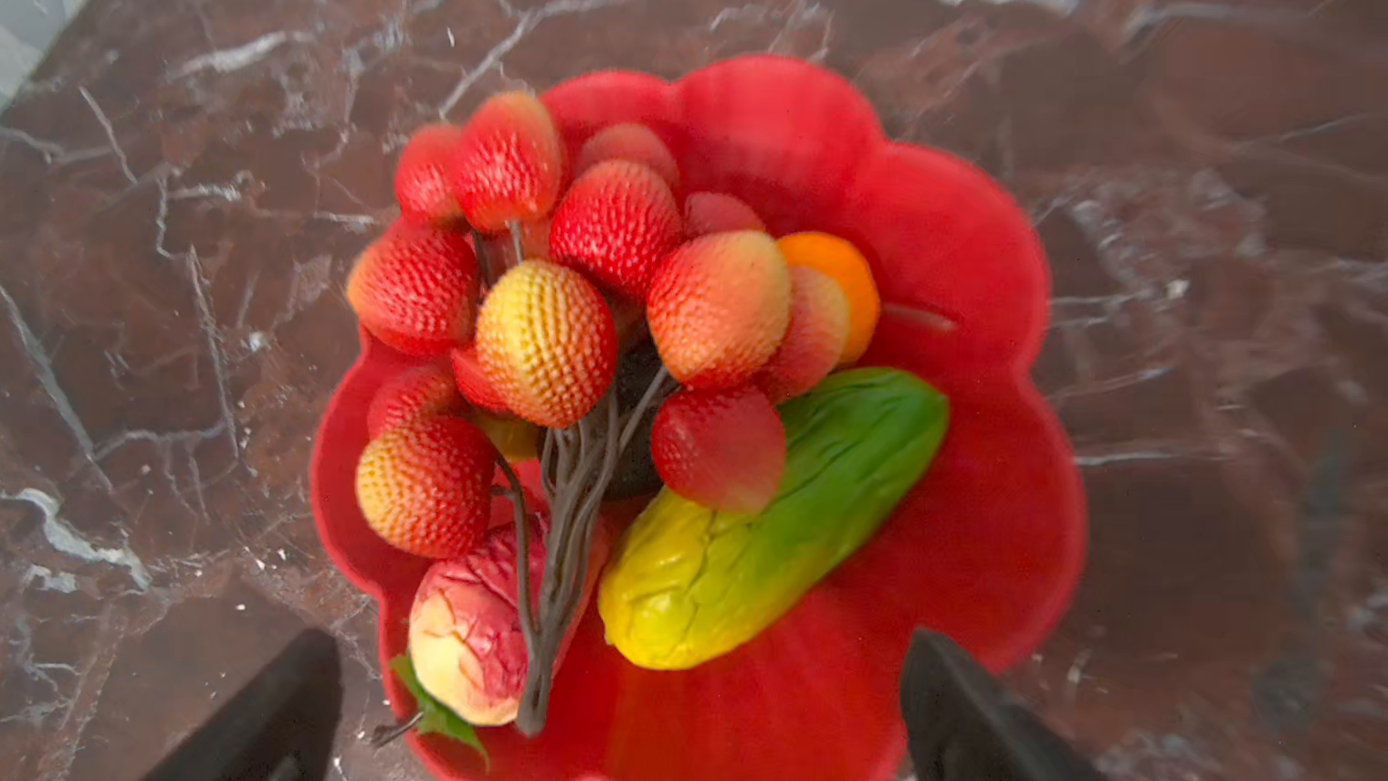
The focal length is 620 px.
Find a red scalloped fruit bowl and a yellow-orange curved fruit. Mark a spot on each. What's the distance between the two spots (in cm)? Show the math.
Red scalloped fruit bowl: pixel (749, 749), depth ≈ 17.4 cm
Yellow-orange curved fruit: pixel (548, 338), depth ≈ 15.1 cm
Offset in the image plane ≈ 12.2 cm
Depth offset = 17.4 - 15.1 = 2.3 cm
Straight-line distance = sqrt(offset in the image plane^2 + depth offset^2) = sqrt(12.2^2 + 2.3^2) = 12.4 cm
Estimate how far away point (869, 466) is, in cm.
18.8
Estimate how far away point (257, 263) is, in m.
0.35
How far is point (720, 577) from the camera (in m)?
0.18
